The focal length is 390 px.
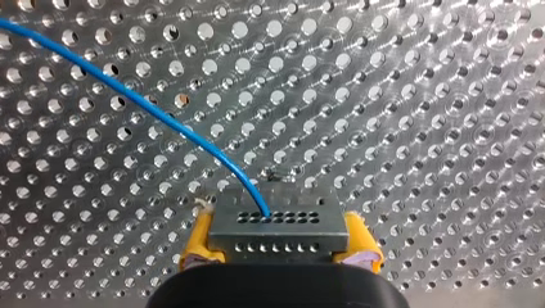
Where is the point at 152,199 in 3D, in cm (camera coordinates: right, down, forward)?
(-8.5, 2.4, 27.1)

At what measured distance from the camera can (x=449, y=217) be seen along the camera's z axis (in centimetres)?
27.1

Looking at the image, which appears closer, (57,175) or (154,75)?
(154,75)

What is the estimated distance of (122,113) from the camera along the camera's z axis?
9.67 inches

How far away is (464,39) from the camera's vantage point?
0.738ft

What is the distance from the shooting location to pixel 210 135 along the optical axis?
0.25 m

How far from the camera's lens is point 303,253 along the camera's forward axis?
0.378ft

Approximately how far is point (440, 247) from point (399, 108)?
0.11 meters

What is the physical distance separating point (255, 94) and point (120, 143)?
9.5 cm

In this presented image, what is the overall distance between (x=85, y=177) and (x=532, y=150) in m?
0.30

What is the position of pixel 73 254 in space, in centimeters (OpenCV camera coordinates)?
(-14.9, 6.7, 29.0)

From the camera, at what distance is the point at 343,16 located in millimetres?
220

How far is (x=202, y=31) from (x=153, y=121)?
0.213ft

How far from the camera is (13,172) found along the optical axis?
10.38 inches

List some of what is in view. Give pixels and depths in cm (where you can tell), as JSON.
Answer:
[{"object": "perforated bench", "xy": [418, 96], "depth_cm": 23.8}, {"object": "blue cable", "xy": [163, 117]}, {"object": "connector", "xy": [279, 226]}]

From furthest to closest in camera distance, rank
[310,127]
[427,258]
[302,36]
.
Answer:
[427,258]
[310,127]
[302,36]

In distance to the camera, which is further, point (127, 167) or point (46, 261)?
point (46, 261)

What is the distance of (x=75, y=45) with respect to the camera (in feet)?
0.75
